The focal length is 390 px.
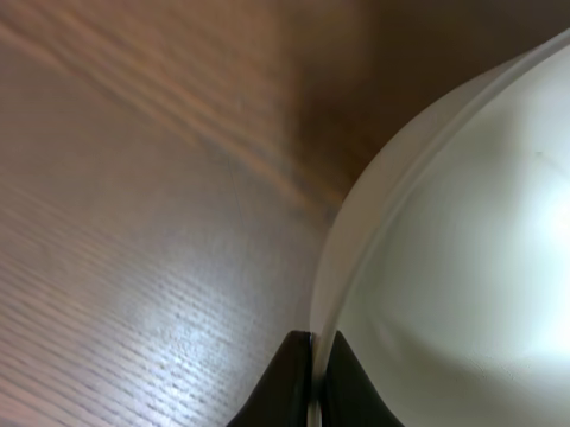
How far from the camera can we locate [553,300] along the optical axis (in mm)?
136

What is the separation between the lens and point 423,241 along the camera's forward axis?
0.420 feet

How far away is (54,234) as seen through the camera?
21.7 centimetres

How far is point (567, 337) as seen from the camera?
13.9 centimetres

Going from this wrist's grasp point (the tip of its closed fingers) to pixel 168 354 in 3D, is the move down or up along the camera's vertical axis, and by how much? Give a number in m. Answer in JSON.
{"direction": "down", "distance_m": 0.046}

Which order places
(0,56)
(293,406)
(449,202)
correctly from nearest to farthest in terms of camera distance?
1. (293,406)
2. (449,202)
3. (0,56)

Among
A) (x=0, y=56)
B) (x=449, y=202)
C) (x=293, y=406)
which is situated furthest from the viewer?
(x=0, y=56)

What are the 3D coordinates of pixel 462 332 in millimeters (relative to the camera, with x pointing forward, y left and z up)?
(138, -66, -44)

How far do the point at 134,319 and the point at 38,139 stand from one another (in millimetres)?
111

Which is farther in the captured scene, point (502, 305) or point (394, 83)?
point (394, 83)

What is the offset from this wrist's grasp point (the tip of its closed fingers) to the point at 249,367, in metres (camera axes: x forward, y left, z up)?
(0.130, 0.025, -0.055)

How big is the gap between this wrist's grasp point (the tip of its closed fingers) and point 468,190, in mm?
75

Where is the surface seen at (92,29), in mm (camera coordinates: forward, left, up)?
(211, 103, 99)

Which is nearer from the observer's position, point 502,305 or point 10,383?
point 502,305

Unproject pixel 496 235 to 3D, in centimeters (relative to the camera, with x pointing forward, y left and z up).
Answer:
(12.9, -7.3, -0.8)

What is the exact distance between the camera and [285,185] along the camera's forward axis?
0.718ft

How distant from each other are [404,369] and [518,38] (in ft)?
0.663

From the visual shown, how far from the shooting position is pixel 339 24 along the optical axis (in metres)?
0.214

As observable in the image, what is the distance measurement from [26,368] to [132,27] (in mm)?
197

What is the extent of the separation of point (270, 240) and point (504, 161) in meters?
0.131

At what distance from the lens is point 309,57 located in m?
0.215

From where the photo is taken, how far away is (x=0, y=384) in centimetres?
22.1

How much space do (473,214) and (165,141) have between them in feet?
0.530

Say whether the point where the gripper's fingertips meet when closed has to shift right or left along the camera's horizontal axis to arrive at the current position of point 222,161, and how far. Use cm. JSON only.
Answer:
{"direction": "left", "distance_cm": 3.9}

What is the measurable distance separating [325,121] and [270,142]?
0.034 meters

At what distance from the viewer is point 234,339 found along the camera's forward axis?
22.3 cm

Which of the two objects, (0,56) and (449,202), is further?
(0,56)
